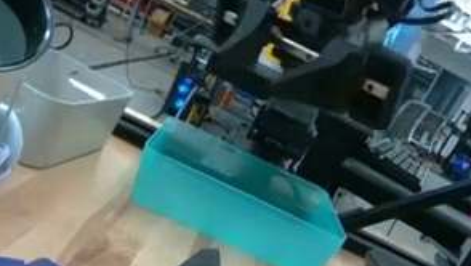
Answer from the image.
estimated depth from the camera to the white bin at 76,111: 558 millimetres.
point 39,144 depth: 534 millimetres.
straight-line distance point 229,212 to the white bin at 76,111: 196 millimetres.
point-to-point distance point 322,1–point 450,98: 3473 millimetres.
